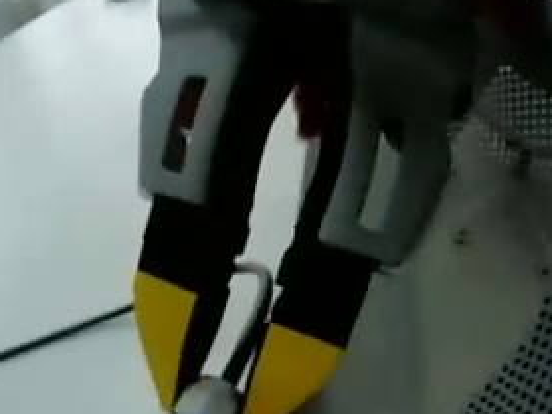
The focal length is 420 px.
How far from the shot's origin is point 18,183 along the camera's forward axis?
44.9 centimetres

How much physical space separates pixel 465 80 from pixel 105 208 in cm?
37.0

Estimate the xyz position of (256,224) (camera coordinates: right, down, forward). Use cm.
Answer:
(-1.7, 1.5, 36.0)

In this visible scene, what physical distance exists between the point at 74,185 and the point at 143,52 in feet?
1.476

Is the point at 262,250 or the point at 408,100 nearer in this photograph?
the point at 408,100

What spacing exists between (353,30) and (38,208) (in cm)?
41.3

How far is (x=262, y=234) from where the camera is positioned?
351 millimetres

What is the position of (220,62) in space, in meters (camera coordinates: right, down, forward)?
(-0.013, -0.038, 0.106)

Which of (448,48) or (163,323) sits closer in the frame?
(448,48)

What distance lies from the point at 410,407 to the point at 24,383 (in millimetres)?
268

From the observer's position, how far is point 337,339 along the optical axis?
0.328 ft

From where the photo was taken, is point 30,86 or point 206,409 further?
point 30,86

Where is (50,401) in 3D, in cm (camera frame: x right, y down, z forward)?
(-15.1, 13.2, 23.3)

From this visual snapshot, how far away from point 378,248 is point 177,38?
77mm

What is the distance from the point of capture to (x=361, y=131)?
0.319 ft

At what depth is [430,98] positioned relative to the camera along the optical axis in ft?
0.305

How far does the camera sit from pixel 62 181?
0.438 meters

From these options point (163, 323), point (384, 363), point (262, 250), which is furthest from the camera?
point (262, 250)

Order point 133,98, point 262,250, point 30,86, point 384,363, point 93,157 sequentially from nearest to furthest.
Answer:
point 384,363
point 262,250
point 93,157
point 133,98
point 30,86

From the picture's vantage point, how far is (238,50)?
0.105 m

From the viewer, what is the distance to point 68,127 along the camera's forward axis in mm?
546

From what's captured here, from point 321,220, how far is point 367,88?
3.4 cm

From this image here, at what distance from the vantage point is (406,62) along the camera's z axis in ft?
0.305
